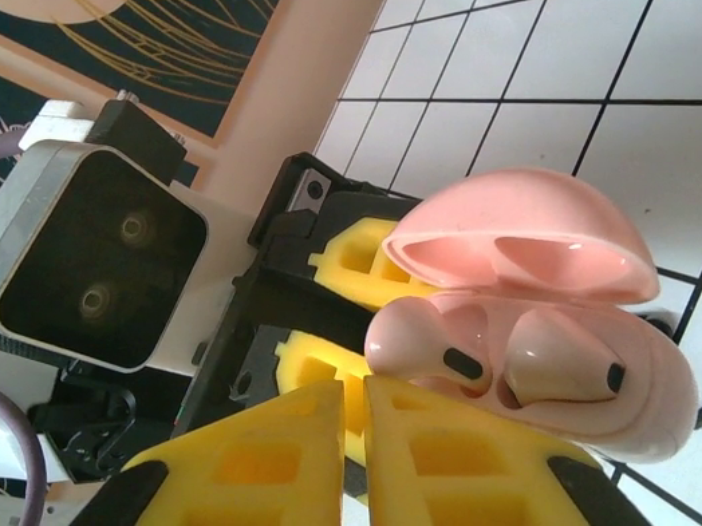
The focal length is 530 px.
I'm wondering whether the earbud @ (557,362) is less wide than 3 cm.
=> Yes.
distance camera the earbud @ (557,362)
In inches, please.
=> 2.9
